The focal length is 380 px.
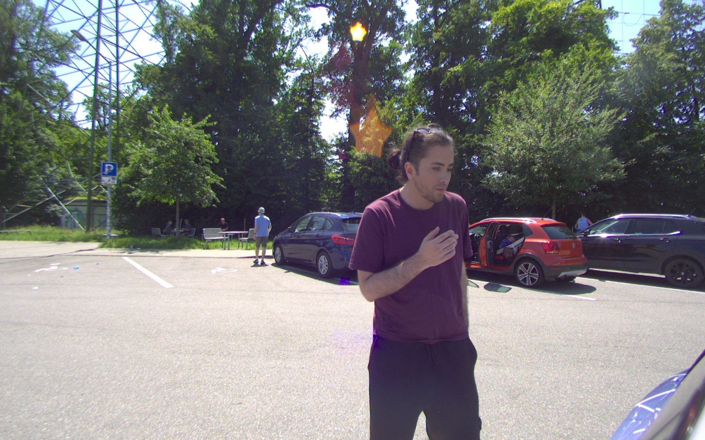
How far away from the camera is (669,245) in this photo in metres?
8.83

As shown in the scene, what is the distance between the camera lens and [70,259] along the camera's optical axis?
1236 centimetres

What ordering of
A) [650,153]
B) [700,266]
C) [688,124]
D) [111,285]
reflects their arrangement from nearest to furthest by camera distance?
[111,285] → [700,266] → [650,153] → [688,124]

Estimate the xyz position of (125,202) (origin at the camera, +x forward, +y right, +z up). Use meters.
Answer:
(29.11, -17.59, 1.30)

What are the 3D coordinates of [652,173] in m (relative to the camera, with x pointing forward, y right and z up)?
(19.77, 15.05, 2.26)

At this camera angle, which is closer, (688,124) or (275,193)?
(688,124)

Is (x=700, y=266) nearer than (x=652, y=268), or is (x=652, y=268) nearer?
(x=700, y=266)

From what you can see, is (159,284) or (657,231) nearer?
(159,284)

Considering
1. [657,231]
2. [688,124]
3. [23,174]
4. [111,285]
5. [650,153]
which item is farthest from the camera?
[23,174]

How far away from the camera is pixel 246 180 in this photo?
990 inches

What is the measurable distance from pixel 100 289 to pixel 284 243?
189 inches

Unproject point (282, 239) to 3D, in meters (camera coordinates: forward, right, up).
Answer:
(11.93, -2.19, -0.59)

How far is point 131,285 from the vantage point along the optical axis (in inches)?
308

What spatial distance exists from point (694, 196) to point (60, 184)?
54.1 metres

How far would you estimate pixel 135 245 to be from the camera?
16189 millimetres

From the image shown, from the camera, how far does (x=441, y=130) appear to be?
1.56 meters

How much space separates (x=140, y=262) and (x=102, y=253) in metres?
3.62

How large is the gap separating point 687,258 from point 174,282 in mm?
11206

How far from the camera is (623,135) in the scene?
21.6m

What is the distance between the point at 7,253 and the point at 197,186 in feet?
23.7

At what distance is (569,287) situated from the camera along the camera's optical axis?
8.24 metres

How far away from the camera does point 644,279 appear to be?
30.9ft

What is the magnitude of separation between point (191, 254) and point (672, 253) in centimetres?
1403
